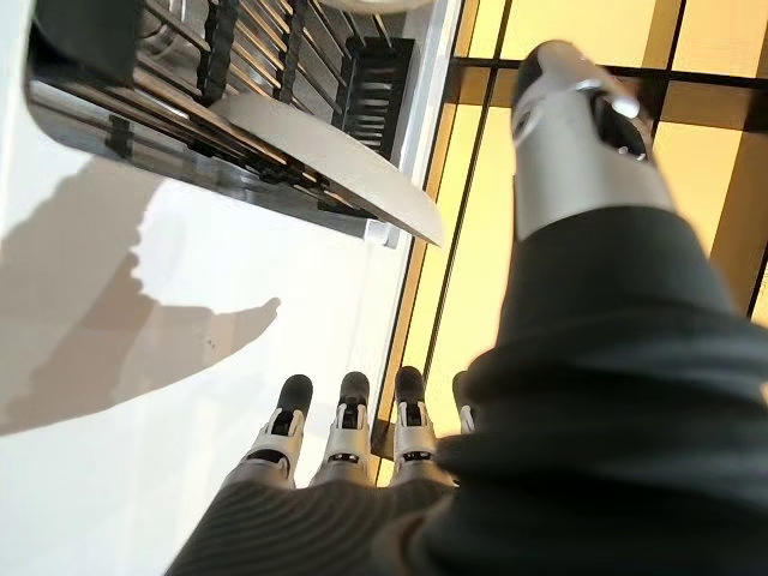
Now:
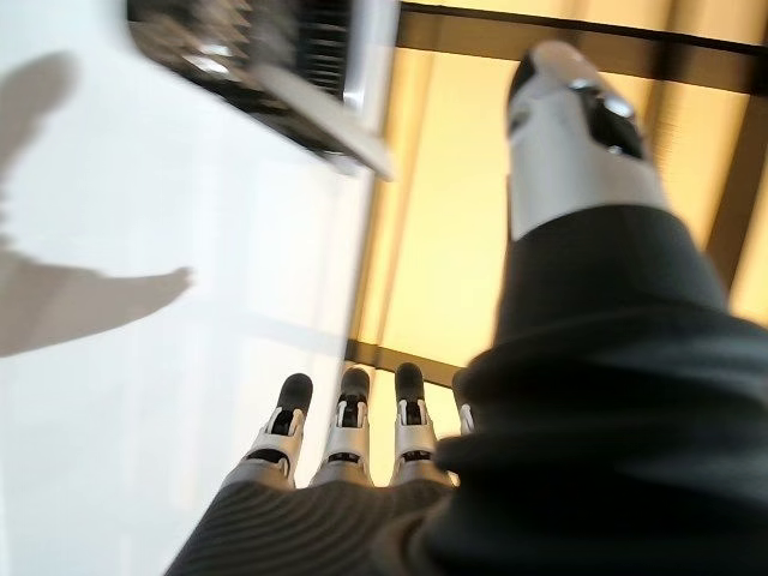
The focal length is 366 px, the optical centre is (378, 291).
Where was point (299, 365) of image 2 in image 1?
hidden
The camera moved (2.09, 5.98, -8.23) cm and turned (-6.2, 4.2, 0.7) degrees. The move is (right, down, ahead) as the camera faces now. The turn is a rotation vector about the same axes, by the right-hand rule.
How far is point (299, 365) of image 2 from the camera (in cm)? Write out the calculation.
Same point in image 1: hidden, so can't triangulate
Depth ≈ 44.8 cm
